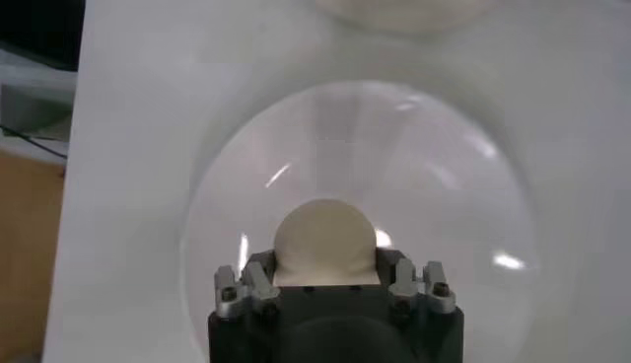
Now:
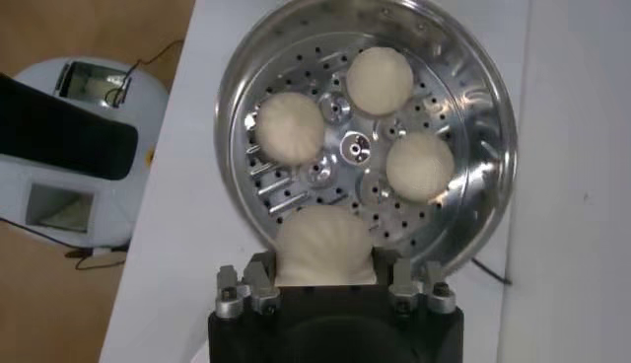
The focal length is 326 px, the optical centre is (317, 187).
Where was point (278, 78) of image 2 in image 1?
out of view
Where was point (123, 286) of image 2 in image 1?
[82, 94]
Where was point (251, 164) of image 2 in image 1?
out of view
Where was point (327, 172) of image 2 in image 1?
out of view
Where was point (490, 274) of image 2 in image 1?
out of view
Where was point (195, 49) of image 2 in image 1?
out of view
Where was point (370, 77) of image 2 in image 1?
out of view
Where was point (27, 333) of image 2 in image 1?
[40, 270]
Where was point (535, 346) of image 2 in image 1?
out of view
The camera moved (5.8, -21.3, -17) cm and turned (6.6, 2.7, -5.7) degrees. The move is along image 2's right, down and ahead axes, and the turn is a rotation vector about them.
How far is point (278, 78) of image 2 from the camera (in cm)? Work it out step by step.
Same point in image 1: out of view, so can't triangulate
Depth ~ 37.6 cm
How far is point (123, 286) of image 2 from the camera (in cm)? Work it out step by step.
Same point in image 1: (82, 94)
Lens distortion: small
Corrected for the turn = (82, 94) rotated by (-6.6, -2.7, 5.7) degrees = (74, 107)
Parallax in y = 107 - 286 = -179 px
Pixels from centre = 107 - 187 = -80 px
Depth = (focal length * move down - pixels from centre * move ahead) / parallax = (326 * (-21.3) - (-80) * (-17)) / (-179) = (-6943.8 - 1360) / (-179) = -8303.8 / (-179) = 46.4 cm
